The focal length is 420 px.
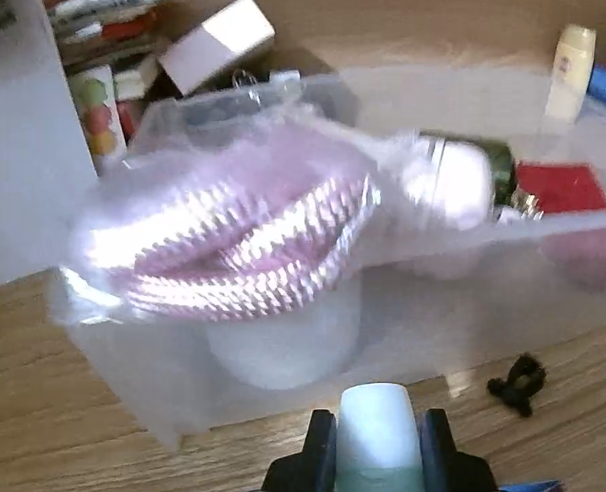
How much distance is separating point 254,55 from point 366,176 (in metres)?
0.230

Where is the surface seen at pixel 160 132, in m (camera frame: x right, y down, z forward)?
(-0.075, -0.060, 0.204)

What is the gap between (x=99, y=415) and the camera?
6.30 inches

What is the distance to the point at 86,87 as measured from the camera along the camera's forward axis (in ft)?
0.695

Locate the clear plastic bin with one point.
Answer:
(518, 286)

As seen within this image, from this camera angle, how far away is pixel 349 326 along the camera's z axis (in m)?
0.122

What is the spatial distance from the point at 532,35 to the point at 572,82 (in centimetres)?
6.4

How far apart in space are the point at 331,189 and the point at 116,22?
18.6 centimetres

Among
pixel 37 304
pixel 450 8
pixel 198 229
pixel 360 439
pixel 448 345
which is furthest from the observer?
pixel 450 8

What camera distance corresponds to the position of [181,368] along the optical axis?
118 mm

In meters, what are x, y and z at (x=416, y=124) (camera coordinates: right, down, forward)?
(0.068, -0.079, 0.251)

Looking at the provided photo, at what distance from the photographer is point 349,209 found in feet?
0.280

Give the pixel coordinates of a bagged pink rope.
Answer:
[231, 245]

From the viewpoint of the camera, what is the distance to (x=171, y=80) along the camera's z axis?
0.874ft

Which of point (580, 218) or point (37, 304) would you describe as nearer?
point (580, 218)

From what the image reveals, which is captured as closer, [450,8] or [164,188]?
[164,188]

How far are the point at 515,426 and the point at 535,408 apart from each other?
0.042 ft

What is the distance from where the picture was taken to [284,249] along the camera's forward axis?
8.3 cm

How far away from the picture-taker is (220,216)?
0.272 feet
